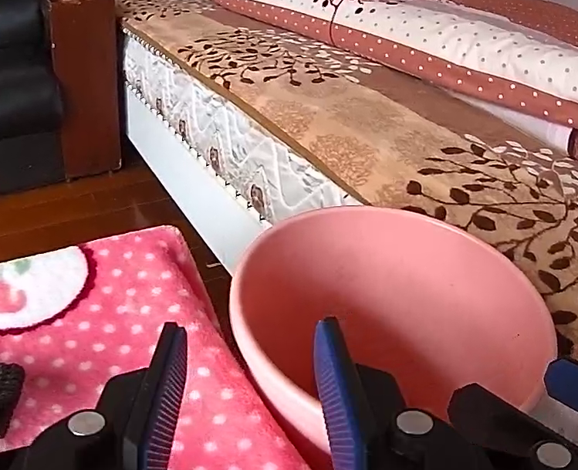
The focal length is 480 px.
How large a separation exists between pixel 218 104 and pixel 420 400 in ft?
1.959

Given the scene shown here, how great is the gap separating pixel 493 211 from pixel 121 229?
3.171ft

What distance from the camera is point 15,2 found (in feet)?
4.129

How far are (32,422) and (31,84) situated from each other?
1.136m

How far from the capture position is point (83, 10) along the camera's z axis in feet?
3.459

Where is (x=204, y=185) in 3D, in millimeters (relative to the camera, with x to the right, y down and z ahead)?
(-169, -98, 935)

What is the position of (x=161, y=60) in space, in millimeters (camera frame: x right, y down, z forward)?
(-284, -394, 997)

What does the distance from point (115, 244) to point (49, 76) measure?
1.021 m

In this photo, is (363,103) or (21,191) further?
(21,191)

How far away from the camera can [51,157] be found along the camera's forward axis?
1.218 metres

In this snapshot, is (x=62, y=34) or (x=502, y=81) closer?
(x=502, y=81)

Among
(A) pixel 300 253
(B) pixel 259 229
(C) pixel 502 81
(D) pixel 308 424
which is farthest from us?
(B) pixel 259 229

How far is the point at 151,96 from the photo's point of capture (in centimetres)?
108.5

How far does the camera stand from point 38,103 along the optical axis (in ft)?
3.612

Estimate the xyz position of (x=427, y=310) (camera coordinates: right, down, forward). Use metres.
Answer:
(0.125, 0.068, 0.414)

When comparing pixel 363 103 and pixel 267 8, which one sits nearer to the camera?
pixel 363 103

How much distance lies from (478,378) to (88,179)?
1261 mm

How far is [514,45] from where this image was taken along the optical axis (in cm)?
57.6

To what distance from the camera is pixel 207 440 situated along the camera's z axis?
0.771ft

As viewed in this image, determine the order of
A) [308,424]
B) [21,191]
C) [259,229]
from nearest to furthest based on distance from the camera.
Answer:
[308,424]
[259,229]
[21,191]

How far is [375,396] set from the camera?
9.3 cm

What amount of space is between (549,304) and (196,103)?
0.727 m

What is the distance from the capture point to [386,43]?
75.1cm
